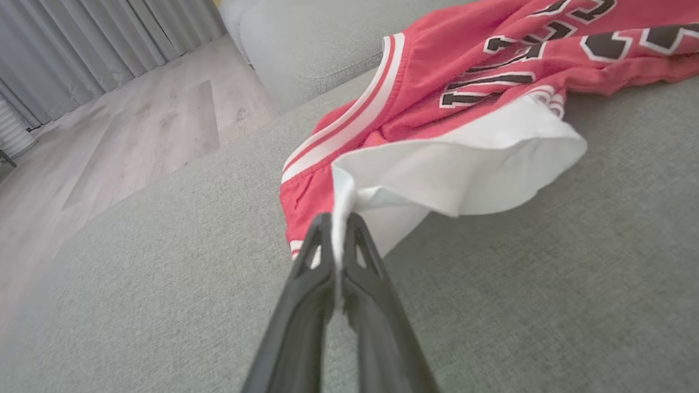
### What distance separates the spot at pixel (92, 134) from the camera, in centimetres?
211.5 cm

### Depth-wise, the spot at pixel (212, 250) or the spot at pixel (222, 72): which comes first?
The spot at pixel (212, 250)

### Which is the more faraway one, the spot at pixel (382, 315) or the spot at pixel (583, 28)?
The spot at pixel (583, 28)

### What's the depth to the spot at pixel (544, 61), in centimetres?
20.4 cm

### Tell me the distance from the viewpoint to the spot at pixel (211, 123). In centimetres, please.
153.5 cm

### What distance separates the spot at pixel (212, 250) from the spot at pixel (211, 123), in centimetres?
145.6 cm

